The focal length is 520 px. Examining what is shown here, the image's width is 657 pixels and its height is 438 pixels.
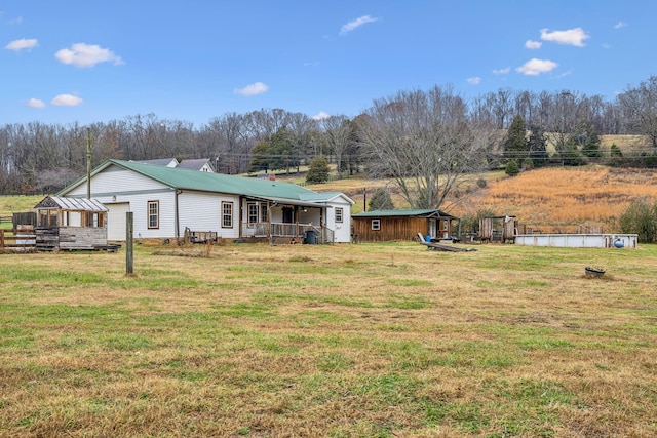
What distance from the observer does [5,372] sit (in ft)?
14.8

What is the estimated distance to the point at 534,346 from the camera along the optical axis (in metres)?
5.81

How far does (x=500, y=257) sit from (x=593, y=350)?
1544cm

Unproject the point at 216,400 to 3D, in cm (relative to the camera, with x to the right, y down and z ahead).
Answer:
(-84, 136, 391)

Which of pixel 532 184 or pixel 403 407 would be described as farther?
pixel 532 184

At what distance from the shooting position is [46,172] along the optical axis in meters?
62.5

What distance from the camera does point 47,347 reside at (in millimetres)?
5402

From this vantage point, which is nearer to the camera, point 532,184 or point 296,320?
point 296,320

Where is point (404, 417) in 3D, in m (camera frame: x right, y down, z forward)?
(0.54, 1.40, 3.66)

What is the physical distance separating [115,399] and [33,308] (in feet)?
15.5

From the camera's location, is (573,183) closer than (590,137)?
Yes

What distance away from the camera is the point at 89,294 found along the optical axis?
29.9 feet

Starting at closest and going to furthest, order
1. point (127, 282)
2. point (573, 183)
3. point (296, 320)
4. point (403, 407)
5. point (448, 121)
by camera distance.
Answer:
point (403, 407), point (296, 320), point (127, 282), point (448, 121), point (573, 183)

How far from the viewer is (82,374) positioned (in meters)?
4.49

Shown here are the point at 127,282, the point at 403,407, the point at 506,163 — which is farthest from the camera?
the point at 506,163

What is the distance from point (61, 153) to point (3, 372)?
76342 millimetres

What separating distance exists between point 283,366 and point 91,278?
7.90 metres

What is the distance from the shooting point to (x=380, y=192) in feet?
162

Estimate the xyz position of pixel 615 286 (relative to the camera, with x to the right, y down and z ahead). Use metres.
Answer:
(6.56, 1.55, 11.93)

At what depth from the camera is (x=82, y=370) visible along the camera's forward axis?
4613 mm

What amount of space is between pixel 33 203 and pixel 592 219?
53.9 meters

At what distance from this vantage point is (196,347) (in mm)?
5496

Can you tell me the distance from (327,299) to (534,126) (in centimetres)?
7414
